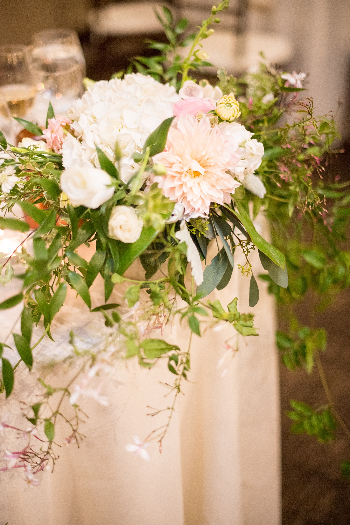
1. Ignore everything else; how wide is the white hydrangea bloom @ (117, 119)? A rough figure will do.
17 centimetres.
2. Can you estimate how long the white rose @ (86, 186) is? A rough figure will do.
6 centimetres.
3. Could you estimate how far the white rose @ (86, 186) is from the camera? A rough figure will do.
55 centimetres.
